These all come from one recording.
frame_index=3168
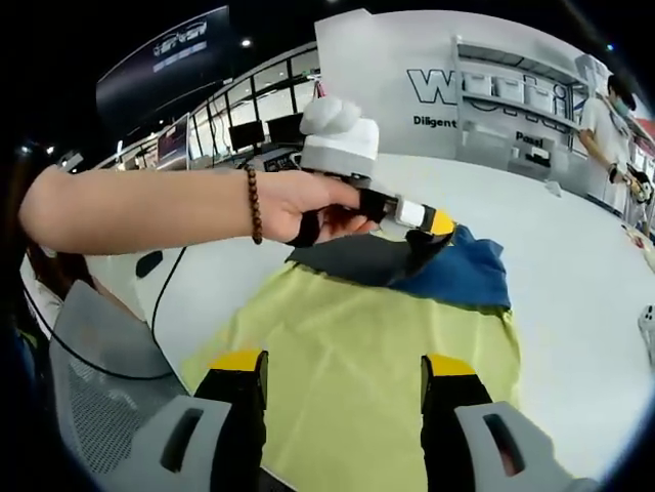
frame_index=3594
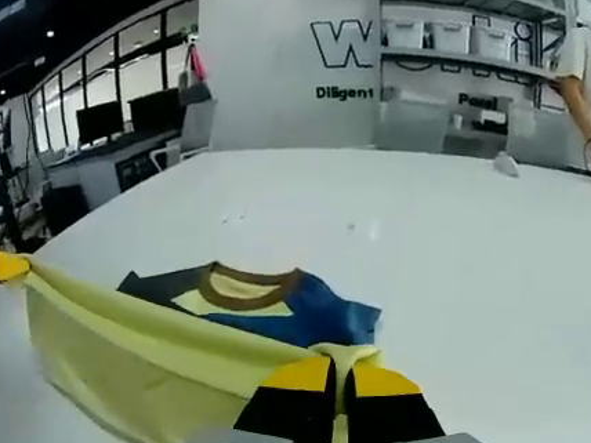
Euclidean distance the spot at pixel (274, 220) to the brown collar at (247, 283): 18.3 cm
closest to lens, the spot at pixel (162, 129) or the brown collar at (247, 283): the brown collar at (247, 283)
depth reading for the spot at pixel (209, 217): 55.4 cm
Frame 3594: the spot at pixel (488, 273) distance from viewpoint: 31.9 cm
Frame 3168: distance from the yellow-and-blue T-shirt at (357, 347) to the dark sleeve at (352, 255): 15.7 cm
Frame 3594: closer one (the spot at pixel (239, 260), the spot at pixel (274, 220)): the spot at pixel (239, 260)
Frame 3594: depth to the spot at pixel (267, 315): 30.1 cm
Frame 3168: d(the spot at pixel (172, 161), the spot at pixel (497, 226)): 100.9 cm
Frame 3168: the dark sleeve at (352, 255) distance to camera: 33.7 cm
